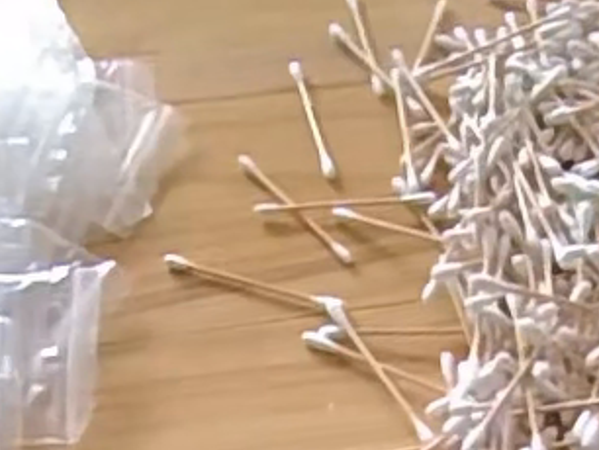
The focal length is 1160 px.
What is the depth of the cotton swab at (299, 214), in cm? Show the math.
Edges: (238, 156), (352, 264)
Physical span ≈ 6.2 cm
Span in pixels = √((352 - 238)² + (264 - 156)²) = 157 px
Distance = focal length × physical span / span in pixels = 1160 × 6.2 / 157 = 45.8 cm
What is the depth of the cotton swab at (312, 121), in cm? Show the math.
Edges: (291, 60), (333, 182)
Physical span ≈ 5.4 cm
Span in pixels = √((333 - 291)² + (182 - 60)²) = 129 px
Distance = focal length × physical span / span in pixels = 1160 × 5.4 / 129 = 48.6 cm
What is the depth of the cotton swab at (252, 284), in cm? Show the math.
Edges: (162, 256), (340, 304)
Physical span ≈ 6.9 cm
Span in pixels = √((340 - 162)² + (304 - 256)²) = 184 px
Distance = focal length × physical span / span in pixels = 1160 × 6.9 / 184 = 43.5 cm
